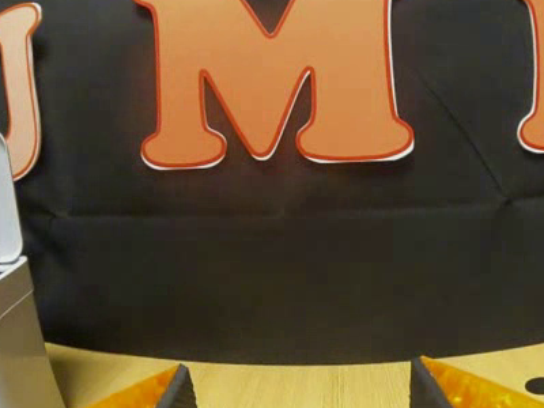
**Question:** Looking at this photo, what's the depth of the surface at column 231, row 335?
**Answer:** Estimated at 655 mm.

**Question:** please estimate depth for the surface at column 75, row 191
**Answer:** Maybe 621 mm.

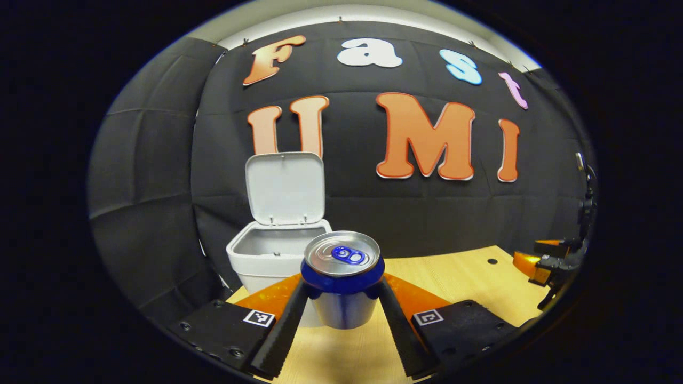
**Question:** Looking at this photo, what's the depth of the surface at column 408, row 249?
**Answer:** Estimated at 634 mm.

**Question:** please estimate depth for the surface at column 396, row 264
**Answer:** Maybe 622 mm.

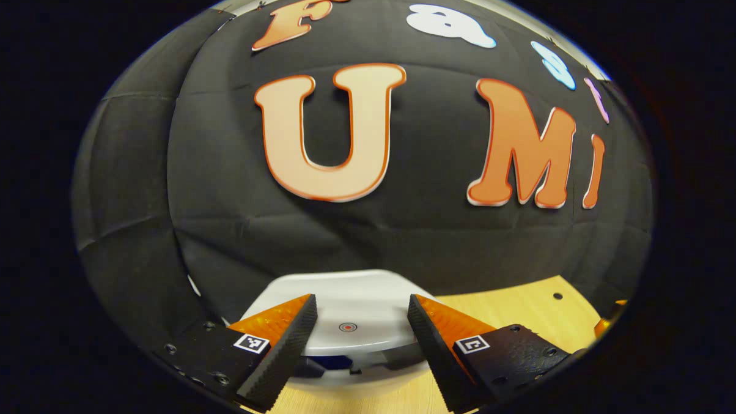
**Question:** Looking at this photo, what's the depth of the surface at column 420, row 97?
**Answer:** Estimated at 316 mm.

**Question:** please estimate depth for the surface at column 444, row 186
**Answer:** Maybe 384 mm.

